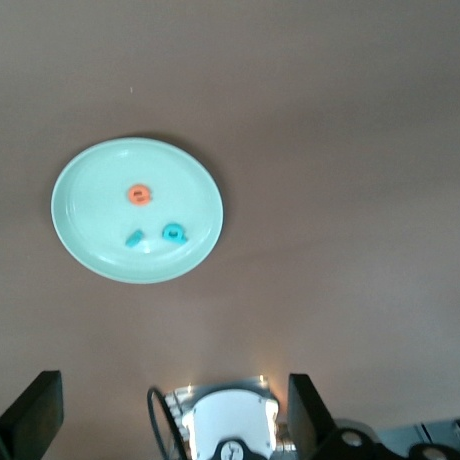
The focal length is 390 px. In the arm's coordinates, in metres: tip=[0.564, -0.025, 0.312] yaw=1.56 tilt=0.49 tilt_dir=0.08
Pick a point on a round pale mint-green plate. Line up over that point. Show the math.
Round pale mint-green plate: at (96, 219)
Where the gripper would land: (175, 135)
Gap right in the picture ≈ -0.102 m
Gap up in the picture ≈ -0.101 m
Picture right, in the arm's axes = (cos(yaw), sin(yaw)) = (cos(1.56), sin(1.56)) = (0.011, 1.000)
Picture up, in the arm's axes = (-sin(yaw), cos(yaw)) = (-1.000, 0.011)
Move = gap right · picture right + gap up · picture up = -0.102 · (0.011, 1.000) + (-0.101) · (-1.000, 0.011) = (0.100, -0.103) m
New position = tip + move = (0.564, -0.025) + (0.100, -0.103) = (0.664, -0.128) m
Distance to move = √(0.100² + (-0.103)²) = 0.144 m
Lined up already (within 0.02 m)? 0.144 ≥ 0.02, so no
